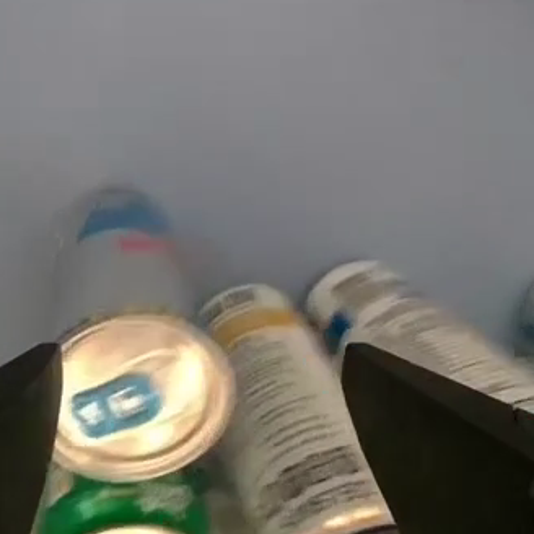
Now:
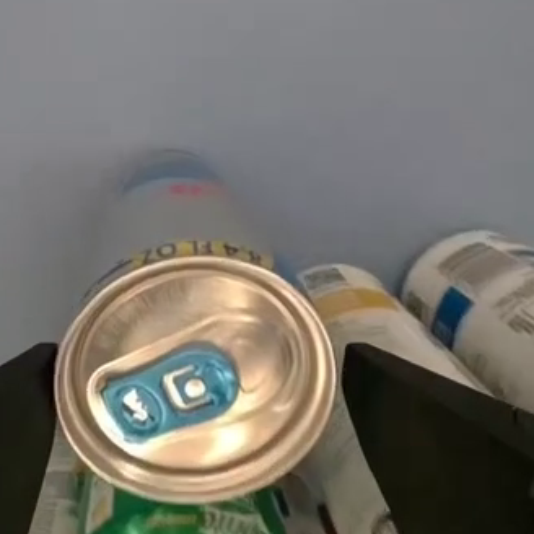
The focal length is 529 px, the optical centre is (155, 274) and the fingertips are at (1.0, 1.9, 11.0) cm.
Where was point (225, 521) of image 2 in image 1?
[159, 492]
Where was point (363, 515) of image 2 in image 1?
[255, 486]
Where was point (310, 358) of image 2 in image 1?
[213, 383]
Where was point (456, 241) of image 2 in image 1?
[347, 269]
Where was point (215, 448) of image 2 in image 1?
[148, 442]
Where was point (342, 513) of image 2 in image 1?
[243, 487]
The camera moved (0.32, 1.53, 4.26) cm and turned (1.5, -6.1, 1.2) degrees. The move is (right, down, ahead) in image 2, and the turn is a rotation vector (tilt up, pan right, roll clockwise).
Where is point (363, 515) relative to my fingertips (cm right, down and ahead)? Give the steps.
Same point in image 1: (255, 486)
Lens distortion: small
Corrected for the turn = (255, 486) rotated by (-1.5, 6.1, -1.2) degrees = (321, 505)
Shift in x = 321 − 363 = -42 px
Pixels from centre = 321 − 155 = 166 px
Depth = (focal length × move right − pixels from centre × move ahead) ÷ shift = (529 × 0.32 − 166 × 4.26) ÷ (-42) = (169.28 − 707.16) ÷ (-42) = -537.88 ÷ (-42) = 12.8 cm
Right of the camera = (x − centre x) × depth ÷ focal length = (363 − 155) × 12.8 ÷ 529 = 5.0 cm
Down from the camera = (y − centre y) × depth ÷ focal length = (515 − 274) × 12.8 ÷ 529 = 5.8 cm
From the fingertips = (right, down, depth) − fingertips = (5.0, 5.8, 12.8) − (1.0, 1.9, 11.0) = (4.0, 3.9, 1.8) cm
Between the fingers? no
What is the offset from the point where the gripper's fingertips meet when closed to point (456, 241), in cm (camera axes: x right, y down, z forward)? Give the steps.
Same point in image 1: (347, 269)
Lens distortion: small
Corrected for the turn = (347, 269) rotated by (-1.5, 6.1, -1.2) degrees = (414, 278)
Shift in x = 414 − 456 = -42 px
Pixels from centre = 414 − 155 = 259 px
Depth = (focal length × move right − pixels from centre × move ahead) ÷ shift = (529 × 0.32 − 259 × 4.26) ÷ (-42) = (169.28 − 1103.34) ÷ (-42) = -934.06 ÷ (-42) = 22.2 cm
Right of the camera ≈ 12.8 cm
Down from the camera ≈ -1.4 cm
From the fingertips = (right, down, depth) − fingertips = (12.8, -1.4, 22.2) − (1.0, 1.9, 11.0) = (11.8, -3.3, 11.2) cm
Between the fingers? no
